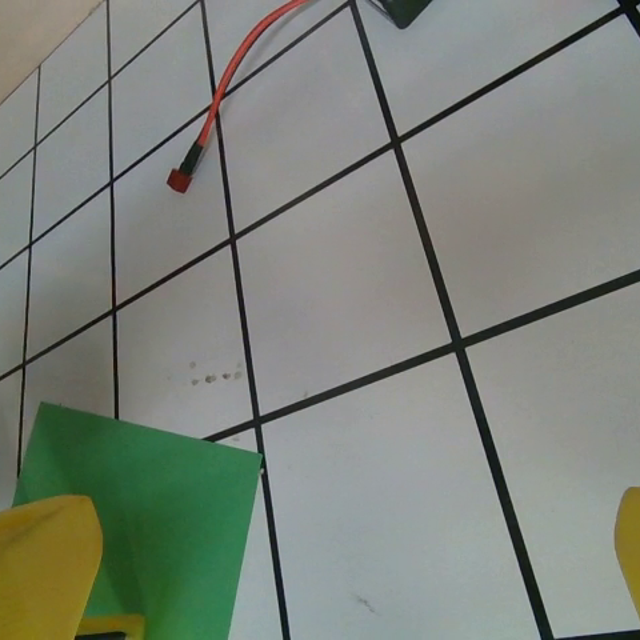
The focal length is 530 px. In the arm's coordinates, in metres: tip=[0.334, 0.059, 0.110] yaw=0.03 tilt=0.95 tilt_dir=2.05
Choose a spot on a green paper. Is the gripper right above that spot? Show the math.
Green paper: at (172, 496)
Spot straight below the gripper: (514, 518)
Error right in the image ≈ -0.165 m
Error up in the image ≈ 0.014 m
Image right, in the arm's axes = (cos(yaw), sin(yaw)) = (cos(0.03), sin(0.03)) = (1.000, 0.030)
Image up, in the arm's axes = (-sin(yaw), cos(yaw)) = (-0.030, 1.000)
Move = error right * image right + error up * image up = -0.165 * (1.000, 0.030) + 0.014 * (-0.030, 1.000) = (-0.165, 0.009) m
Goal = tip + move = (0.334, 0.059) + (-0.165, 0.009) = (0.169, 0.068) m
Distance to move = sqrt((-0.165)^2 + 0.009^2) = 0.165 m
Lined up (within 0.02 m)? 0.165 >= 0.02, so no
